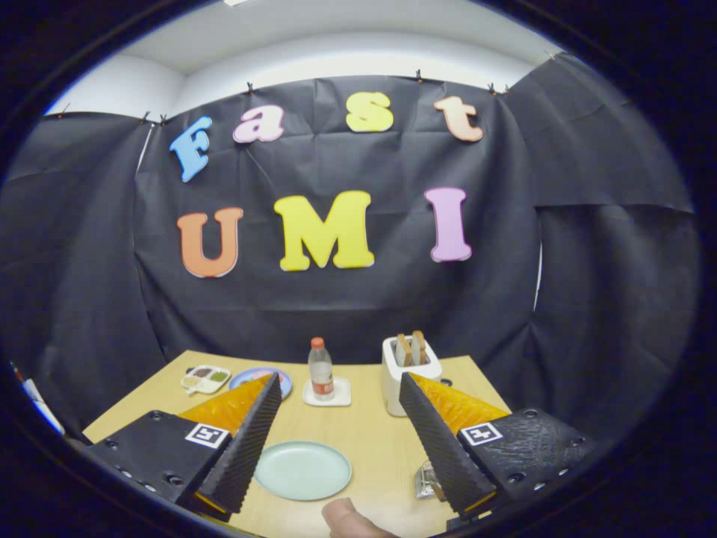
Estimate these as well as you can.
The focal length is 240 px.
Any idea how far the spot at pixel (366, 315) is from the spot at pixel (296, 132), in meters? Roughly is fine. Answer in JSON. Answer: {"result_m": 0.86}
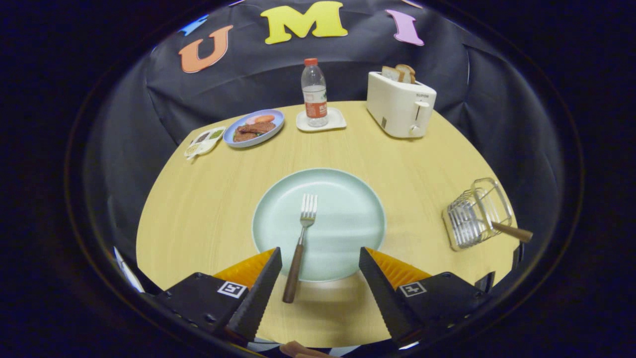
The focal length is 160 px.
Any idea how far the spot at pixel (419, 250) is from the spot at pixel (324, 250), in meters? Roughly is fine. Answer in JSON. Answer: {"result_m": 0.15}
